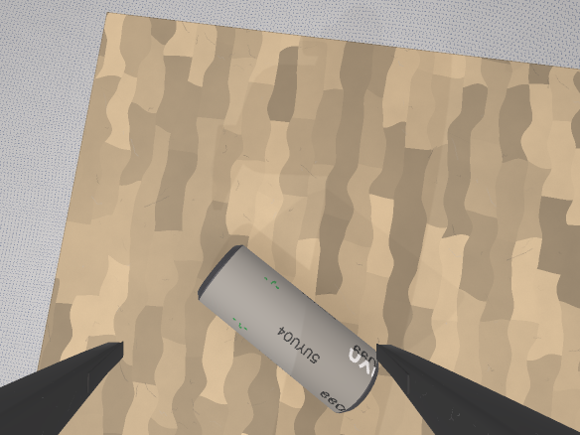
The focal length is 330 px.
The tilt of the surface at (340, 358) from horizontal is 20°.
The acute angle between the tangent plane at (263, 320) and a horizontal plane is 7°.
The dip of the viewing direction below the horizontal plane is 84°.
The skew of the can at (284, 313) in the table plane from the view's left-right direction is 38°.
